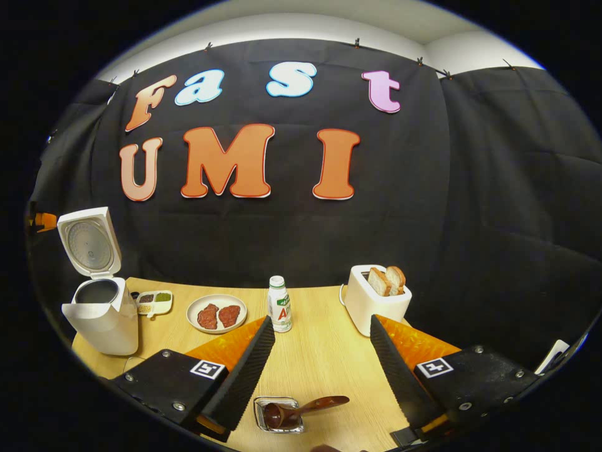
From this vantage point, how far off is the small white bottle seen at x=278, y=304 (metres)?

0.479 metres, roughly.

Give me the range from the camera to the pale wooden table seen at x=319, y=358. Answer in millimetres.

Estimated at 404 millimetres.

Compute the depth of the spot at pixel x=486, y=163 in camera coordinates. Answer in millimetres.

507 millimetres from the camera.

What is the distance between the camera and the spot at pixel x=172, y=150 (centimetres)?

Roughly 62.2 centimetres from the viewpoint.

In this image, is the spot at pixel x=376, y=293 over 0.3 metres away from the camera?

yes

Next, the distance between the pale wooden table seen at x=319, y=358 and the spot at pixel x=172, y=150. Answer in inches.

About 36.4 inches.

